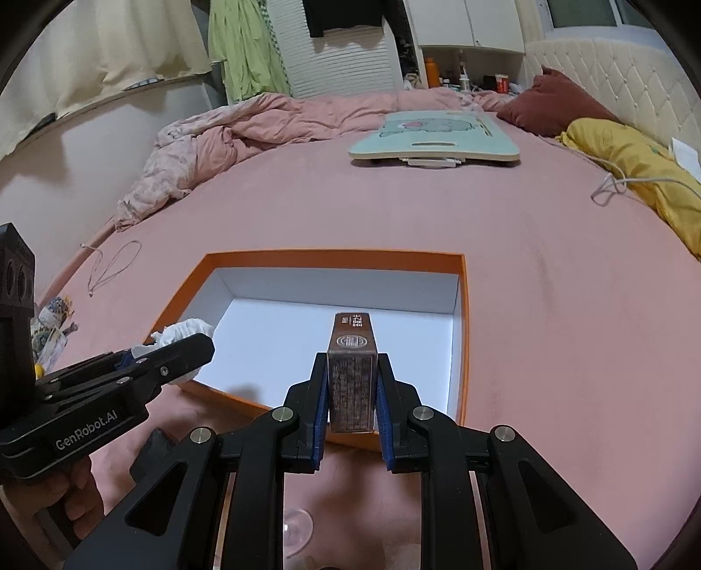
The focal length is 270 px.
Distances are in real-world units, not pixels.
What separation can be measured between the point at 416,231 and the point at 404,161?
0.29 metres

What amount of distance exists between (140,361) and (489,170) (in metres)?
0.56

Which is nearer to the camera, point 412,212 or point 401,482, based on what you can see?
point 401,482

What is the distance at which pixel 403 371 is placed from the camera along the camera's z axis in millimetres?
189

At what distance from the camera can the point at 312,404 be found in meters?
0.09

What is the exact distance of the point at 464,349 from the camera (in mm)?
133

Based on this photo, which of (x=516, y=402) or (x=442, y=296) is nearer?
(x=516, y=402)

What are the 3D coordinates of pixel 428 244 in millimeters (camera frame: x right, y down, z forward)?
(90, -56, 293)

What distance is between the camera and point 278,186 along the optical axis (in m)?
0.55

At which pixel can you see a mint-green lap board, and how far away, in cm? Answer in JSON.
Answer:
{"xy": [433, 140], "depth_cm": 51.3}

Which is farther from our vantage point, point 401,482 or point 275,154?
point 275,154

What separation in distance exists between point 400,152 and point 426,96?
2.119 ft

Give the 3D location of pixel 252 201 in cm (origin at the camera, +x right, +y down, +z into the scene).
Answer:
(-20.4, -19.4, 52.1)

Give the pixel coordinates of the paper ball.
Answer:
(184, 333)

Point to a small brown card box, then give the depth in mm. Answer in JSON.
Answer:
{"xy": [352, 373], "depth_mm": 104}

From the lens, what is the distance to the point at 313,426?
0.247 ft

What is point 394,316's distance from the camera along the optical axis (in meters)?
0.23

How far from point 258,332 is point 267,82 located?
1.40 metres

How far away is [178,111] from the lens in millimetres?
1016

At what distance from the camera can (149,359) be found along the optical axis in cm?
10.2
